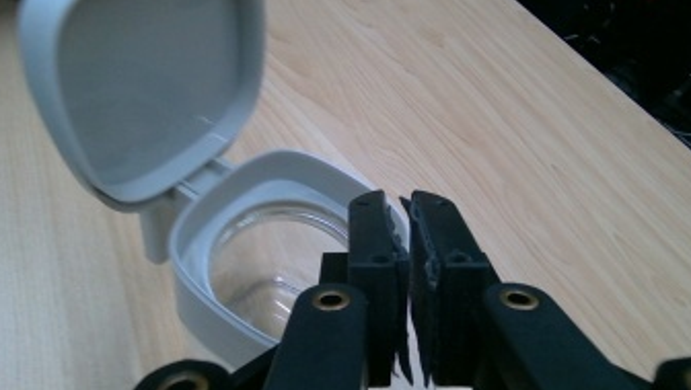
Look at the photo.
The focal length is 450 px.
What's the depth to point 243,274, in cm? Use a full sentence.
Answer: Looking through the camera, point 243,274 is about 25.7 cm away.
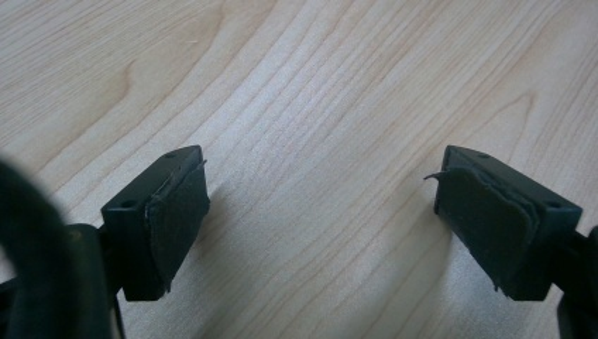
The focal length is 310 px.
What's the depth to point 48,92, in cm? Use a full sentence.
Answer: Looking through the camera, point 48,92 is about 12.3 cm away.
